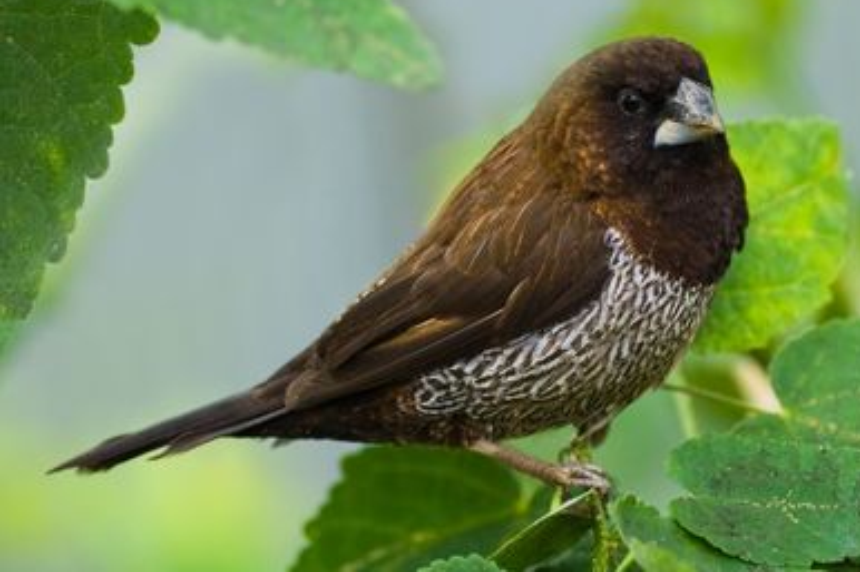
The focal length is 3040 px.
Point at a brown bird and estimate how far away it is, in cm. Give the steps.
Pixel: (522, 286)
Endpoints: (61, 466), (722, 139)
Apparent size = sqrt((722 - 61)^2 + (466 - 139)^2) = 737 px
Real size: about 9.8 cm
Depth = focal length * real size / apparent size = 3040 * 9.8 / 737 = 40.4 cm
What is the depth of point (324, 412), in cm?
40.1
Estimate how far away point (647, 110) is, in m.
0.42
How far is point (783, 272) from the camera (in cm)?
40.1
